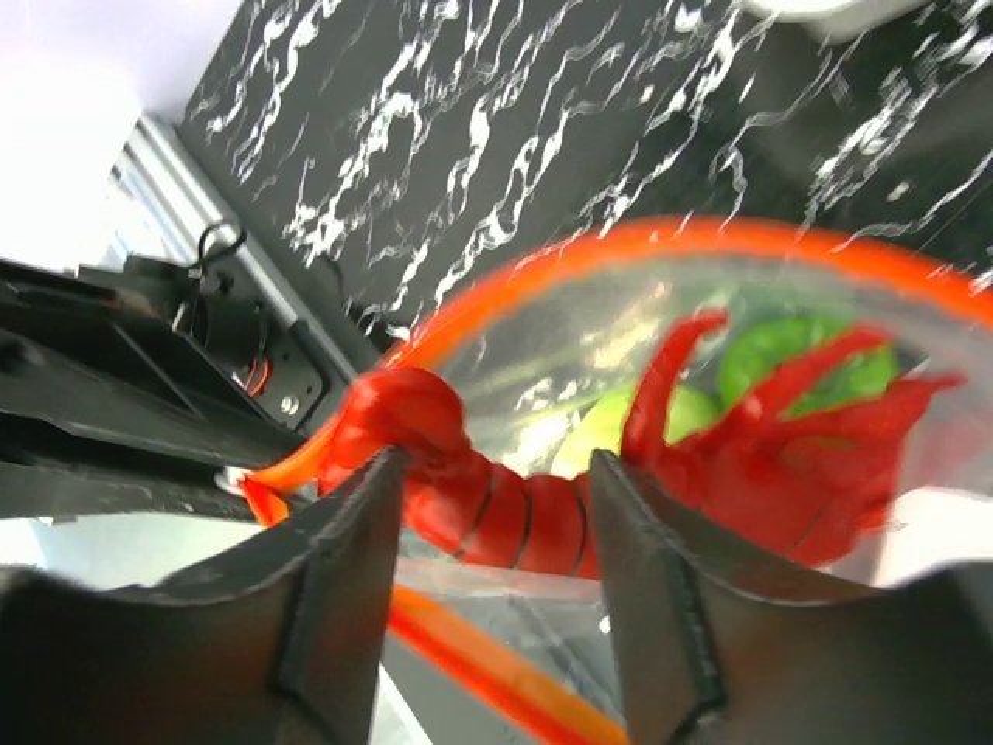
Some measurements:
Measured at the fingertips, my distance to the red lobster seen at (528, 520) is three centimetres.
